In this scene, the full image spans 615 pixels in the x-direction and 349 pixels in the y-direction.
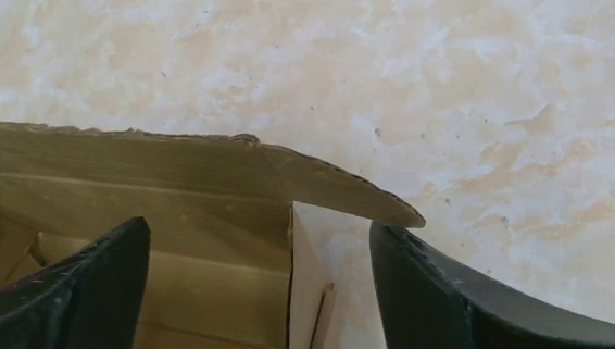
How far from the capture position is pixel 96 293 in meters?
0.098

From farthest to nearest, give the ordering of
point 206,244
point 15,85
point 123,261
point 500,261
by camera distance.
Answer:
point 15,85 > point 500,261 > point 206,244 > point 123,261

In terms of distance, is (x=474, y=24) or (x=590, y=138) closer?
(x=590, y=138)

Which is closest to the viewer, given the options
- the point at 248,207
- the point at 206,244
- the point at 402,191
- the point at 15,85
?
the point at 248,207

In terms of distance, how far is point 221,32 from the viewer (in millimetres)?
330

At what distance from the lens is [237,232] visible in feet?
0.633

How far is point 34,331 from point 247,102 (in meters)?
0.246

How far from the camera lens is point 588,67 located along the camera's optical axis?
275mm

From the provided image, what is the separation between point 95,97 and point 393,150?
21.6 cm

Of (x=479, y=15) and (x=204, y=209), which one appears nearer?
(x=204, y=209)

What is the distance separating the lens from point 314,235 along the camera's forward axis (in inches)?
10.63

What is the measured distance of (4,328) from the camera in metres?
0.065

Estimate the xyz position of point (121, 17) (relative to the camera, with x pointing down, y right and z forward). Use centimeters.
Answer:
(-12.2, -14.5, 35.2)

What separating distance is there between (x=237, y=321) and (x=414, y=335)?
155 millimetres

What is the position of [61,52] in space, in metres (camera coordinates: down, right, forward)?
(-0.096, -0.193, 0.352)

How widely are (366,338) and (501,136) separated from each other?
0.134m

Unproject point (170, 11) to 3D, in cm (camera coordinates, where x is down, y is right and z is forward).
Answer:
(-12.4, -10.4, 34.6)

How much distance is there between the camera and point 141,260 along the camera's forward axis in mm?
135

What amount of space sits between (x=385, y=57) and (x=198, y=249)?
0.167 metres

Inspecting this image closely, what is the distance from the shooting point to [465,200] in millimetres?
263

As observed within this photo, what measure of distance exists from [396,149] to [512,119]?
6.6 centimetres

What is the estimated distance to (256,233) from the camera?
18.9cm

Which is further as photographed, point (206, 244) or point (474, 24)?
point (474, 24)
